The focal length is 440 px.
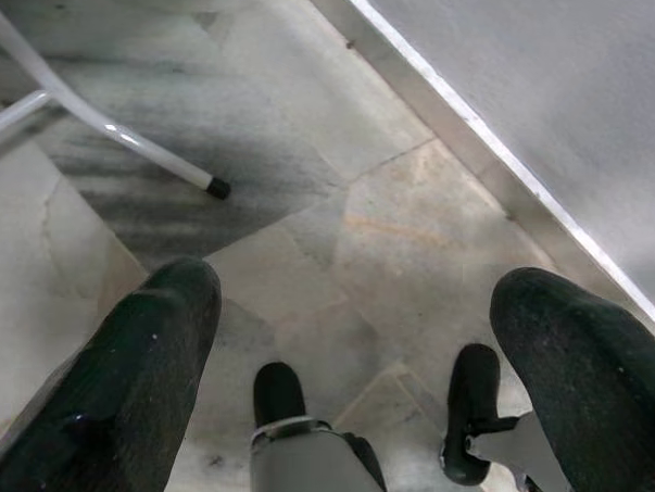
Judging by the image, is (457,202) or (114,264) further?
(457,202)

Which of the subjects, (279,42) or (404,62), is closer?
(404,62)

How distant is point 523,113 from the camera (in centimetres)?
57.9

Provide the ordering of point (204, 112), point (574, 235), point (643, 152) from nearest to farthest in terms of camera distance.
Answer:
point (643, 152) < point (574, 235) < point (204, 112)

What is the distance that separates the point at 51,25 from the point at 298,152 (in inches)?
20.07

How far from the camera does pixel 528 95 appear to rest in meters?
0.550

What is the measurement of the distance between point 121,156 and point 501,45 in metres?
0.568

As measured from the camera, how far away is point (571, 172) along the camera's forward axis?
0.577 m

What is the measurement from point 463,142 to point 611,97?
251 millimetres

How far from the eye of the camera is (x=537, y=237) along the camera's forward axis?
709 mm

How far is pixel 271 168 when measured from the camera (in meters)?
0.710

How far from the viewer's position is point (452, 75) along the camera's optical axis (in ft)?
2.098

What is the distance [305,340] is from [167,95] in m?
0.462

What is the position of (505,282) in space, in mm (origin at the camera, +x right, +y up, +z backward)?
(40, -8, -100)

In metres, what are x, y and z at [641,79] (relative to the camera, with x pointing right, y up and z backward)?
(0.306, 0.162, -0.426)

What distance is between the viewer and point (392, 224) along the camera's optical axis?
708 mm

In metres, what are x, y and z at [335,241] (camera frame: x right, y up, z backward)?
(0.012, 0.007, -0.694)

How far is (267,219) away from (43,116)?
390mm

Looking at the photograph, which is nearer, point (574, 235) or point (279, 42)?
point (574, 235)

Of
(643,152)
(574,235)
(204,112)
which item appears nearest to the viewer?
(643,152)

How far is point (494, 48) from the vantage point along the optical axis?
0.544 meters

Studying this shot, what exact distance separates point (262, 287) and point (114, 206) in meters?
0.258

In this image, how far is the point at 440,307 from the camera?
68.7cm
